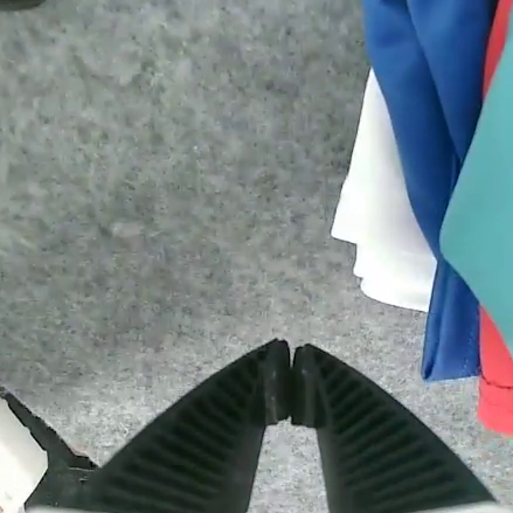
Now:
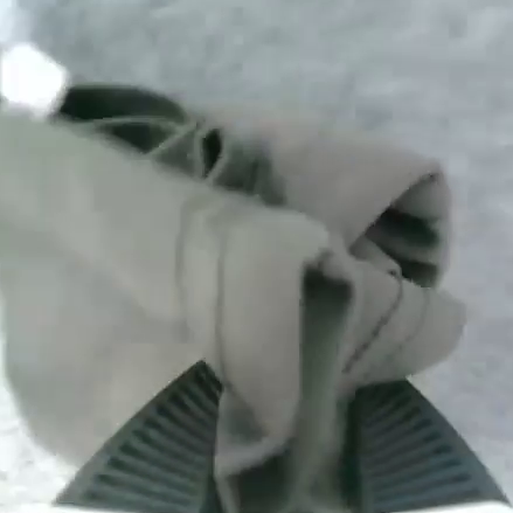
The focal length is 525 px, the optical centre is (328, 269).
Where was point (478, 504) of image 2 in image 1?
on the gripper
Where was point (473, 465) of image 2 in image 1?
on the gripper
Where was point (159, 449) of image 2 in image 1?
on the gripper
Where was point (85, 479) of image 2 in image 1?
on the gripper
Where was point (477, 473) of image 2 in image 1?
on the gripper
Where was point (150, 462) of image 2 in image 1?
on the gripper
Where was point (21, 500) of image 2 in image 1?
out of view
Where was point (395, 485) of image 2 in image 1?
on the gripper
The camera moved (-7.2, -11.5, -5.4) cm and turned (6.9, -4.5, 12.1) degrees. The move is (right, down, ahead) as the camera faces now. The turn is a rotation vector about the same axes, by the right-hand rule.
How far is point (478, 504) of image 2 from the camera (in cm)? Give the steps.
Match in image 1: it moves with the camera, so can't triangulate
Estimated depth ≈ 7.9 cm
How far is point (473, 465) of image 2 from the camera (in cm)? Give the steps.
Match in image 1: it moves with the camera, so can't triangulate
Estimated depth ≈ 8.8 cm
